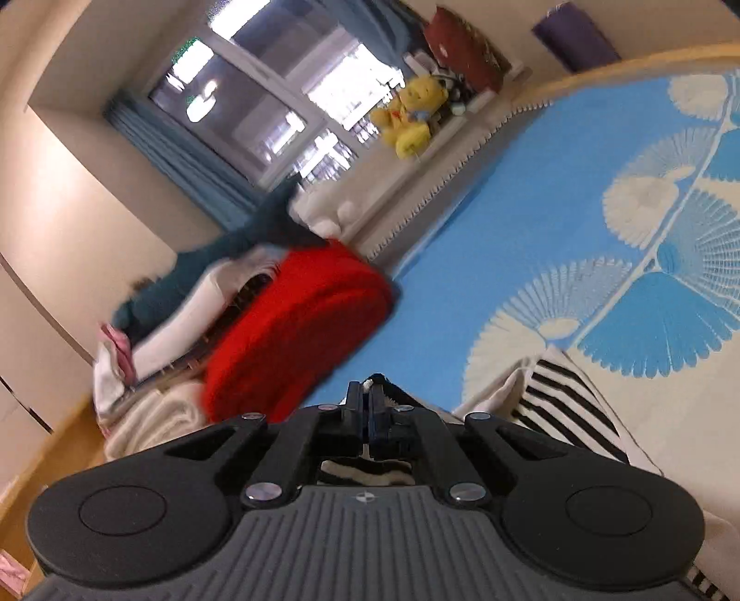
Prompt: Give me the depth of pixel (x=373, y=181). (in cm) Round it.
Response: Looks like 126 cm.

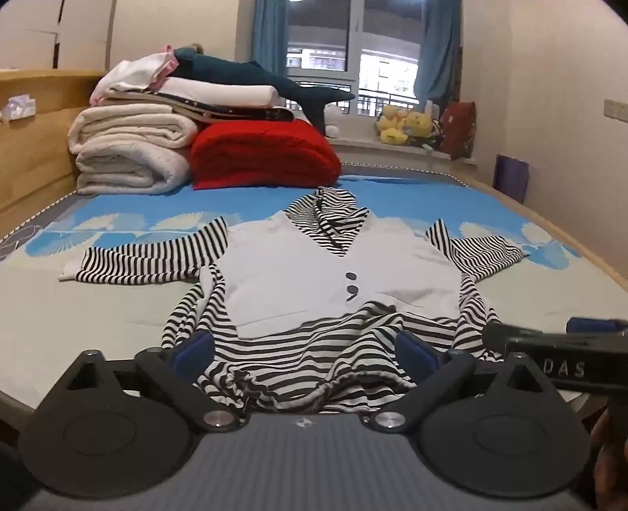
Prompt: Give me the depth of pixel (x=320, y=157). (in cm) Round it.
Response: Looks like 104 cm.

